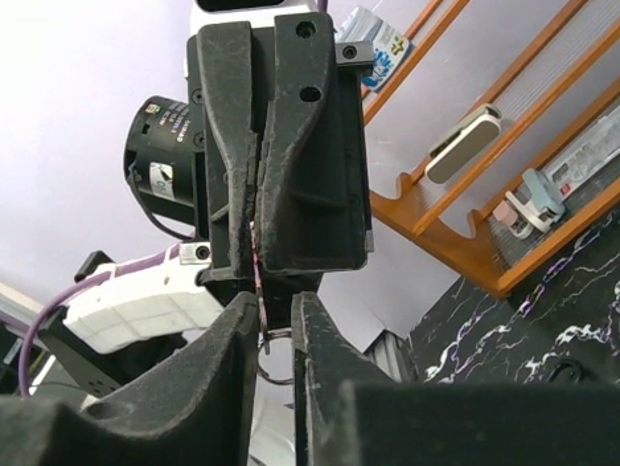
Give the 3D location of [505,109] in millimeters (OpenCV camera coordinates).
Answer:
(233, -147, 685)

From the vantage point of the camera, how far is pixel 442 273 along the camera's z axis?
2.898 feet

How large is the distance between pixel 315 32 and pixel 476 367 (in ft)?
1.88

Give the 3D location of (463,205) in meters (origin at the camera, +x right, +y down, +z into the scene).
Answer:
(0.226, -0.040, 0.847)

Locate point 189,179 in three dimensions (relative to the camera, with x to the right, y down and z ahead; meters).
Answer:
(-0.066, -0.029, 0.312)

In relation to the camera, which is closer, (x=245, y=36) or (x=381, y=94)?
(x=245, y=36)

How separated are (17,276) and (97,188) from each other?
8.26 inches

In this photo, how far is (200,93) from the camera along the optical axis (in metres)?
0.23

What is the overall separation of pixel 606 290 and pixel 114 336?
482 millimetres

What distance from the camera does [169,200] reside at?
0.34 m

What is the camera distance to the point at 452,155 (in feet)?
2.15

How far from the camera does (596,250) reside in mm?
632

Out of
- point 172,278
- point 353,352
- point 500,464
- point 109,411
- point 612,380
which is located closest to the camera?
point 500,464

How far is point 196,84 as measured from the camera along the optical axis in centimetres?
23.4

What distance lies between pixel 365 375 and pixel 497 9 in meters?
0.77

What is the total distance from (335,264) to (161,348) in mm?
351

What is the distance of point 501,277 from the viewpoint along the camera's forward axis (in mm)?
720

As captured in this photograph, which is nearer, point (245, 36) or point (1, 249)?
point (245, 36)

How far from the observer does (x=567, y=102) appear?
766mm

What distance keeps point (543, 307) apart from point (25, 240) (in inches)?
29.19

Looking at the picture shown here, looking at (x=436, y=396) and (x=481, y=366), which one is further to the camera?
(x=481, y=366)

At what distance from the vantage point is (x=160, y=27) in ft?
2.46

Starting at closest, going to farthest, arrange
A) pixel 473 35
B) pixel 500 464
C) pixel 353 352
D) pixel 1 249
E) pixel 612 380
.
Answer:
pixel 500 464 → pixel 353 352 → pixel 612 380 → pixel 473 35 → pixel 1 249
